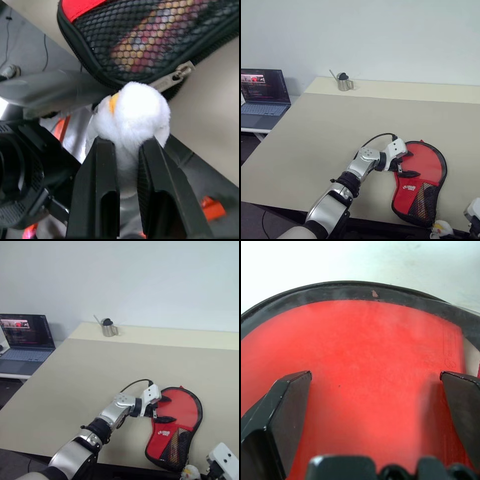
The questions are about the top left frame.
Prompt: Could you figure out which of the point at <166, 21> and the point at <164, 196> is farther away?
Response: The point at <166, 21>

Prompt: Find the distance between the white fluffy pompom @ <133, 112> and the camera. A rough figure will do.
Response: Roughly 0.08 meters

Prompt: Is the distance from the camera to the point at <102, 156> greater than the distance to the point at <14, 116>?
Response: Nope

